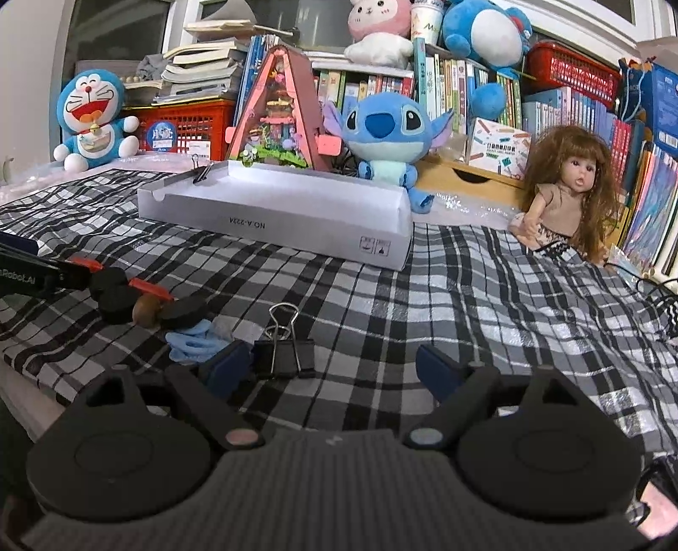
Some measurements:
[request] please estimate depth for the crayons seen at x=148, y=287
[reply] 0.191 m
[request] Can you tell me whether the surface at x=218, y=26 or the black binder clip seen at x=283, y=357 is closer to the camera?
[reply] The black binder clip seen at x=283, y=357
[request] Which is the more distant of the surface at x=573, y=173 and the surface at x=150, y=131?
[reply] The surface at x=150, y=131
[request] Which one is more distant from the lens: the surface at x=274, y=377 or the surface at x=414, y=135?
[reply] The surface at x=414, y=135
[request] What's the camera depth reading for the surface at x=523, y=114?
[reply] 0.509 m
